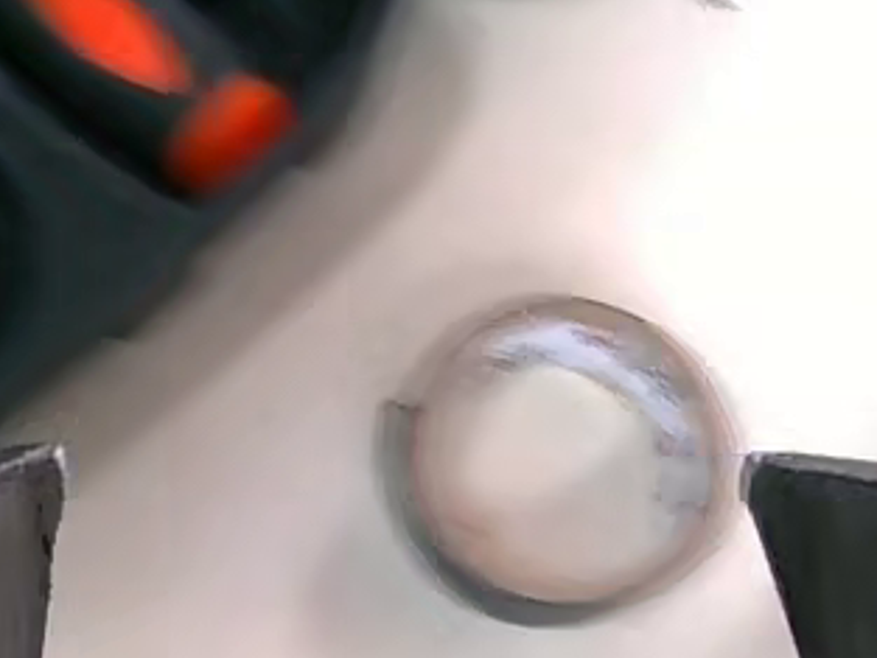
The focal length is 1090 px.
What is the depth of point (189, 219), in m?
0.158
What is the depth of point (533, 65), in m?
0.172
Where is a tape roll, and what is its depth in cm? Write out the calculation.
Position in the image: (581, 337)
Edge pixels: (409, 534), (710, 384)
Size in pixels = √((710 - 409)² + (534 - 384)²) = 336 px
Real size ≈ 4.9 cm
Distance = focal length × real size / size in pixels = 1090 × 4.9 / 336 = 15.9 cm
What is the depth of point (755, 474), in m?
0.104
